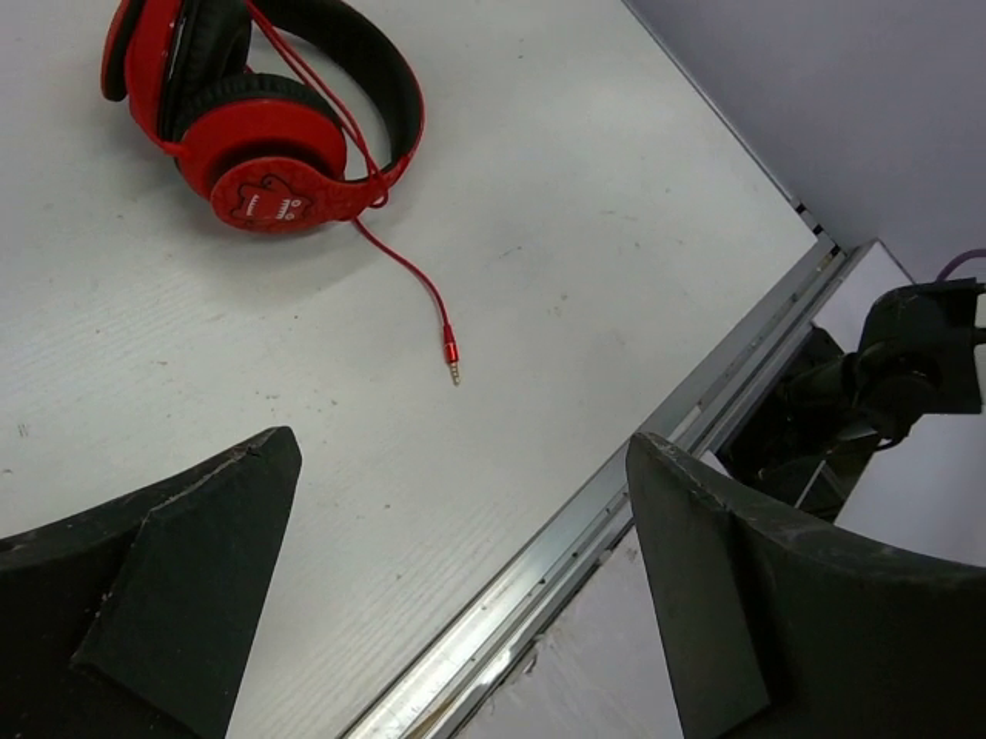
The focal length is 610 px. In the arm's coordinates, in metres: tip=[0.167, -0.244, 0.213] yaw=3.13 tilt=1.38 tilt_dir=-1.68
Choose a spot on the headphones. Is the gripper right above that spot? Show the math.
Headphones: pixel (254, 142)
Spot straight below the gripper: (304, 563)
Error right in the picture ~ -0.066 m
Error up in the picture ~ 0.184 m
Picture right, in the arm's axes = (cos(yaw), sin(yaw)) = (cos(3.13), sin(3.13)) = (-1.000, 0.012)
Picture up, in the arm's axes = (-sin(yaw), cos(yaw)) = (-0.012, -1.000)
Move = error right * picture right + error up * picture up = -0.066 * (-1.000, 0.012) + 0.184 * (-0.012, -1.000) = (0.064, -0.185) m
Goal = tip + move = (0.167, -0.244) + (0.064, -0.185) = (0.231, -0.429) m
Distance to move = sqrt(0.064**2 + (-0.185)**2) = 0.196 m
Lined up (within 0.02 m)? 0.196 >= 0.02, so no
